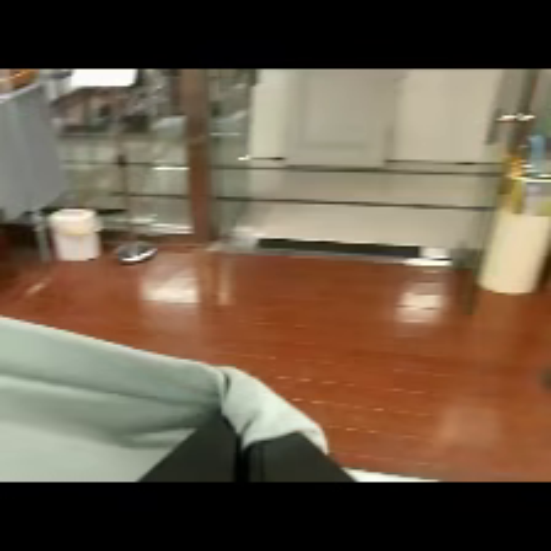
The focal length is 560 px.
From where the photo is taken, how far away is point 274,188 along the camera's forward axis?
1.252 metres
